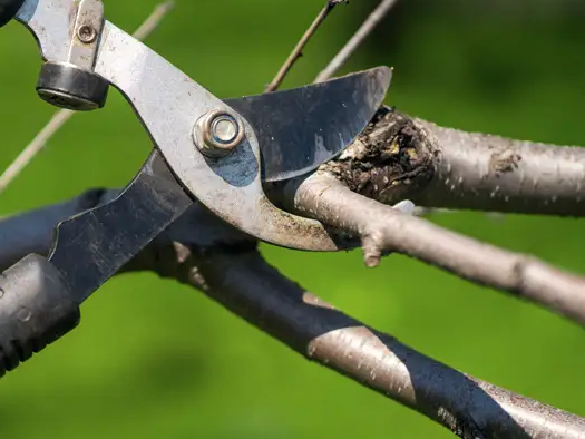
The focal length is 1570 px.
Please report the distance between the lens and pixel [251, 265]. Tell me briefly. 70.8 cm from the camera.
Compute the depth of the curved cutting blade at [312, 119] in camera coordinates. Tell me briefly. It's about 67.5 cm away.
The curved cutting blade at [312, 119] and the thin twig at [46, 134]: distance? Tell me briefly. That's roughly 18.0 cm.
